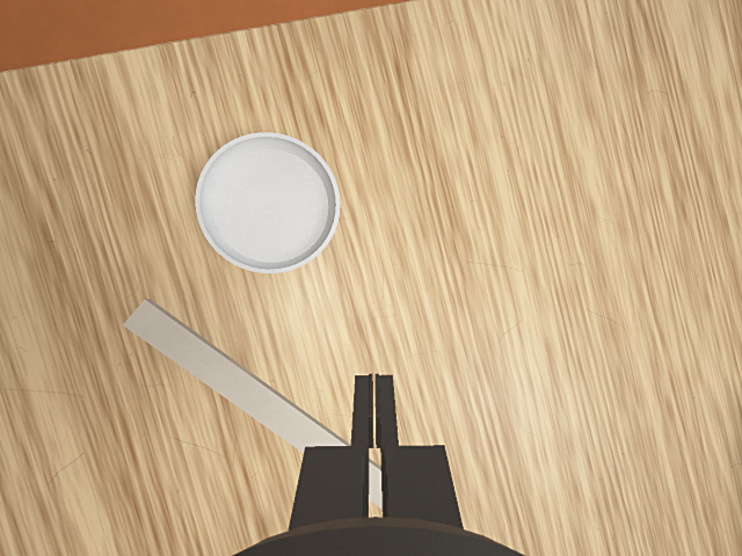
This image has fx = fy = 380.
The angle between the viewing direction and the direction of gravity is 8 degrees.
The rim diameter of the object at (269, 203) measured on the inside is 5.9 cm.
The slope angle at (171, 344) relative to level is 0 degrees.
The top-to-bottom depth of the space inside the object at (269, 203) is 0.7 cm.
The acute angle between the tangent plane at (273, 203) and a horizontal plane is 0 degrees.
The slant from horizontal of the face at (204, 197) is 64 degrees.
